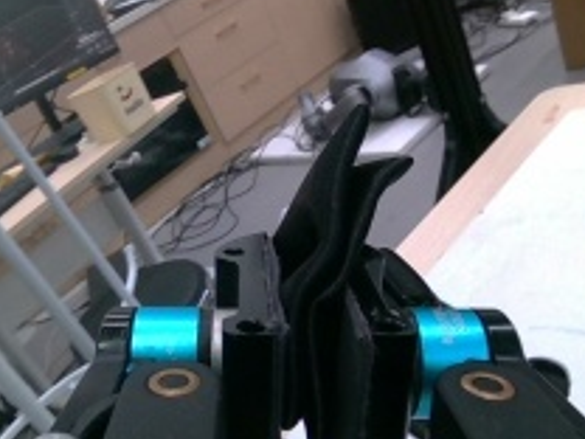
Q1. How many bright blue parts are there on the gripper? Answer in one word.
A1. Two

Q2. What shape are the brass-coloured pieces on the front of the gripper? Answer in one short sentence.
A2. They are ring-shaped.

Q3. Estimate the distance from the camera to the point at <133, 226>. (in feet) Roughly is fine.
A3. 7 ft

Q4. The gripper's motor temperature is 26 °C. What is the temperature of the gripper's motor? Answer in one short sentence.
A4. The gripper's motor is at 26 °C.

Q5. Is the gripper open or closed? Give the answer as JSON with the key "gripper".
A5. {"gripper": "closed"}

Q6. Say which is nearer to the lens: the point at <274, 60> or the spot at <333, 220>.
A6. the spot at <333, 220>

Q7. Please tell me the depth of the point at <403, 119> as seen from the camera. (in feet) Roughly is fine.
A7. 8 ft

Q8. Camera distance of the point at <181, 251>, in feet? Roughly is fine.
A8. 8 ft

